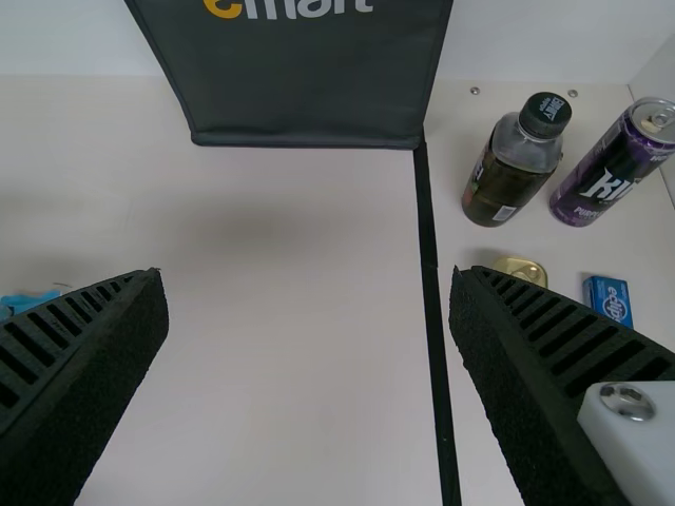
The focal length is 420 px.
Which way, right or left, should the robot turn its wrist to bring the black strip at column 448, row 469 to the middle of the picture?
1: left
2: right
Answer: 2
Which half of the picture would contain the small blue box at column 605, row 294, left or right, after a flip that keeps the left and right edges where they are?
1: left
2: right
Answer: 2
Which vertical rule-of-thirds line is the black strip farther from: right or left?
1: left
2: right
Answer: 1
